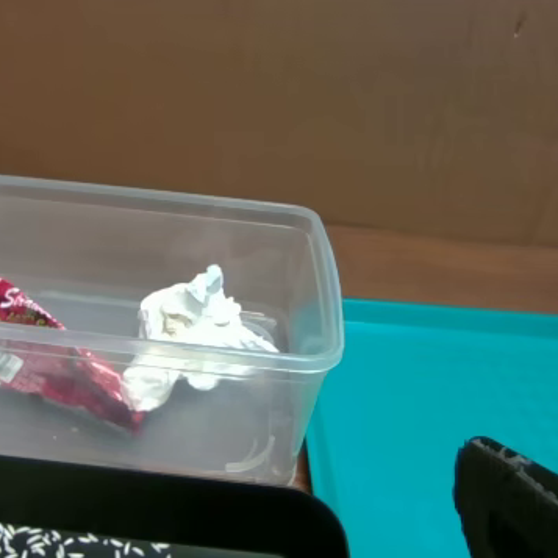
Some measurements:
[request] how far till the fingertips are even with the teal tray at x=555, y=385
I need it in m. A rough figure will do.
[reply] Approximately 0.24 metres
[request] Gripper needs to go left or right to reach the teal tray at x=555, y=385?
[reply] Right
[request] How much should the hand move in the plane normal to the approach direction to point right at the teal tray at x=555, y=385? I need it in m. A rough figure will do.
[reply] Right 0.26 metres, down 0.17 metres
